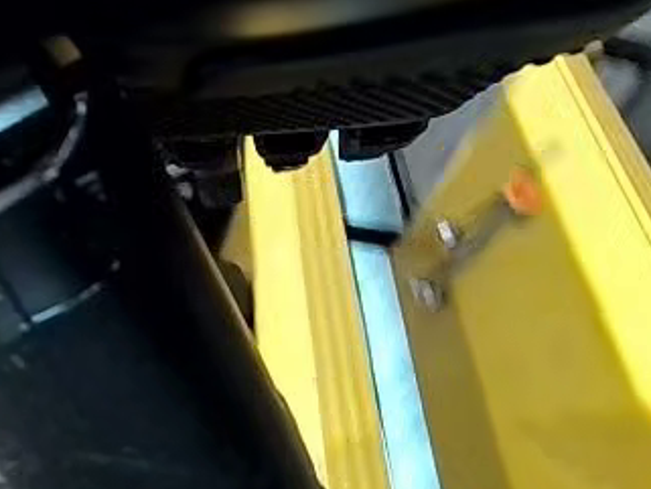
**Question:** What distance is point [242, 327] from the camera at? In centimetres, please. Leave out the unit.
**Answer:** 7.5

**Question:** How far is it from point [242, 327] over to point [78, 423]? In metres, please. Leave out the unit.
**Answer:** 0.024

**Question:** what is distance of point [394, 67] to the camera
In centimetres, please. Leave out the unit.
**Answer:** 7.1

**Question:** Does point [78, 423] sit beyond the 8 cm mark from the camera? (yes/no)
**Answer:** no

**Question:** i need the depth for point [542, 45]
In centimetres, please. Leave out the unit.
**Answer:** 6.9

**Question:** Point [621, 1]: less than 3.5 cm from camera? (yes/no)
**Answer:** no

